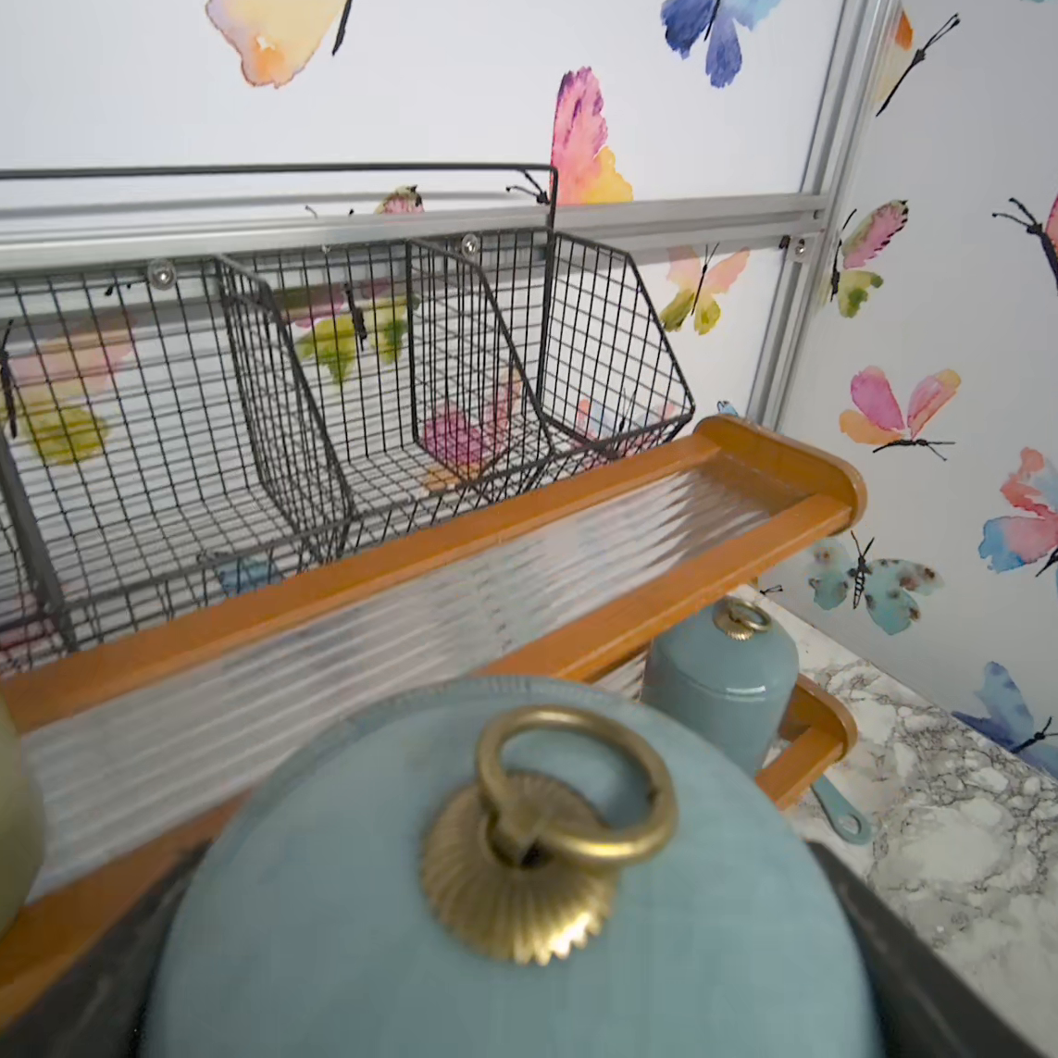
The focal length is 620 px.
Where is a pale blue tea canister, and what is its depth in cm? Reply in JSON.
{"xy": [503, 875], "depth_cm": 6.5}
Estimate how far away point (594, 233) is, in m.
0.484
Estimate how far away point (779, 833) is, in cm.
7.9
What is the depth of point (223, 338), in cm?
35.9
